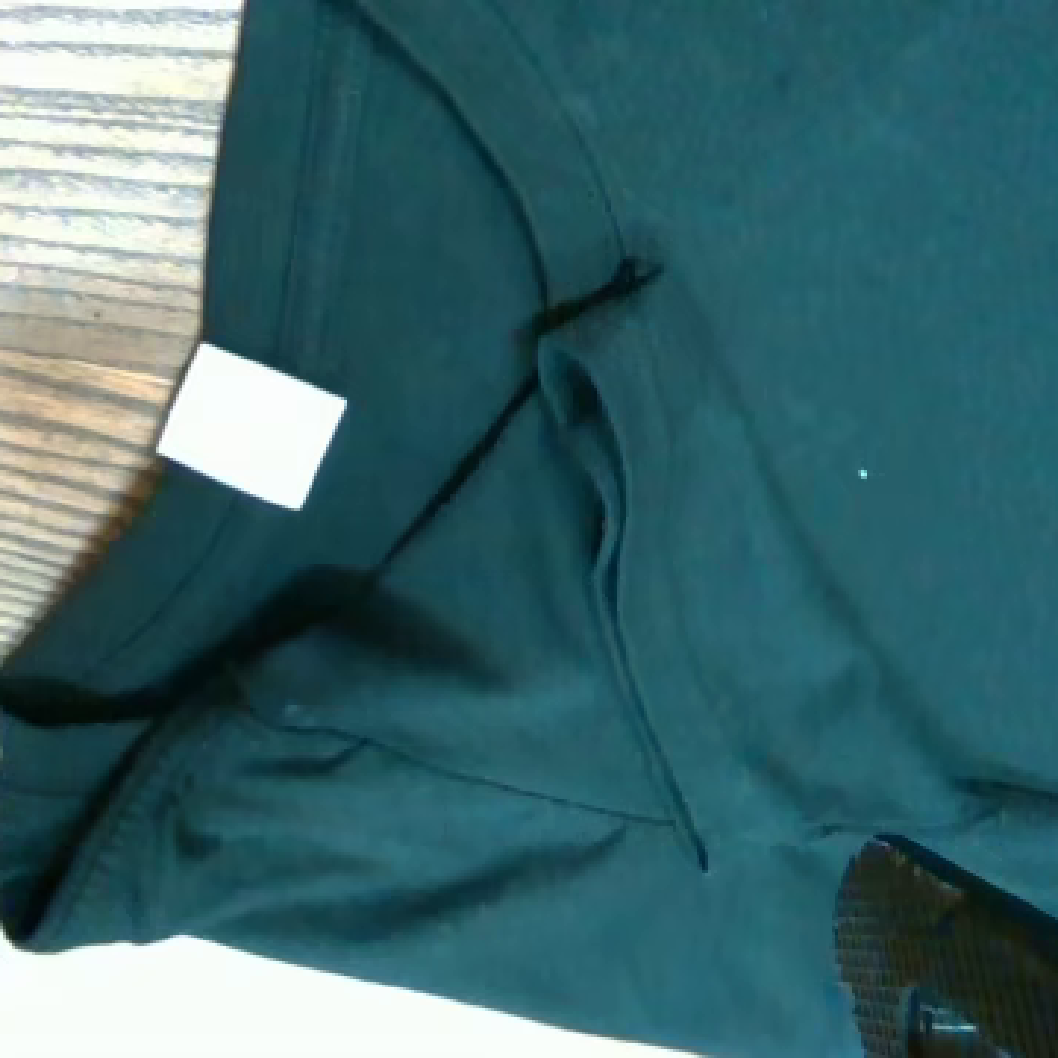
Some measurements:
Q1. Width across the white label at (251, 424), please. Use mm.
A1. around 35 mm

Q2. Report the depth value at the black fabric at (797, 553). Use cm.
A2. around 23.9 cm

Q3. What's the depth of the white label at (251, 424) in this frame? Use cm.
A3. around 21.6 cm

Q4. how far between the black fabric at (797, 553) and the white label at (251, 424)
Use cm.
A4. around 13.8 cm

